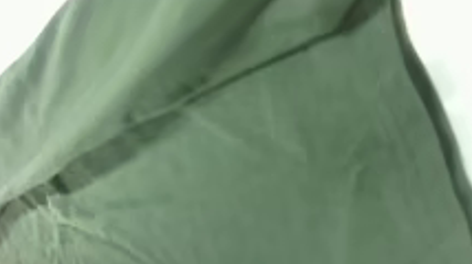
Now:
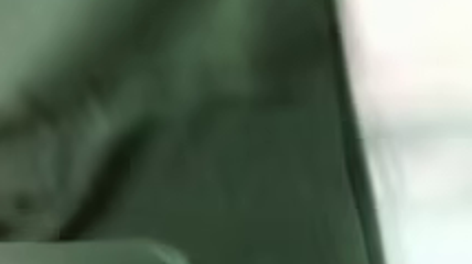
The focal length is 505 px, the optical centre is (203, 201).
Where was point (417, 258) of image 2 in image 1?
[471, 153]
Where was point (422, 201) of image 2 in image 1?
[471, 95]
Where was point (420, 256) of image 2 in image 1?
out of view
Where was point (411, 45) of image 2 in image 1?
out of view
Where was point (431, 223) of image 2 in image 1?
out of view
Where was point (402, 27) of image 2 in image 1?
out of view
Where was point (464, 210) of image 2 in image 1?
out of view
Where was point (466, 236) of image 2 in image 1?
out of view
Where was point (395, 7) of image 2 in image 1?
out of view
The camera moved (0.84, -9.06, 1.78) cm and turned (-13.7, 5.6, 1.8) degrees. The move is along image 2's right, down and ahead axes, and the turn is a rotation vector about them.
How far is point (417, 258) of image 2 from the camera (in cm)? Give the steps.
Same point in image 1: (471, 153)
Lens distortion: small
Without the rotation = (471, 153) rotated by (13.7, -5.6, -1.8) degrees = (419, 23)
Parallax in y = 23 - 258 = -235 px
Pixels from centre = 23 - 201 = -178 px
Depth = (focal length * move down - pixels from centre * move ahead) / parallax = (505 * (-9.06) - (-178) * 1.78) / (-235) = (-4575.3 - (-316.84)) / (-235) = -4258.46 / (-235) = 18.1 cm
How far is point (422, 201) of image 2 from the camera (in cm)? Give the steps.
Same point in image 1: (471, 95)
Lens distortion: small
Without the rotation = (471, 95) rotated by (13.7, -5.6, -1.8) degrees = (424, -40)
Parallax in y = -40 - 201 = -241 px
Pixels from centre = -40 - 201 = -241 px
Depth = (focal length * move down - pixels from centre * move ahead) / parallax = (505 * (-9.06) - (-241) * 1.78) / (-241) = (-4575.3 - (-428.98)) / (-241) = -4146.32 / (-241) = 17.2 cm
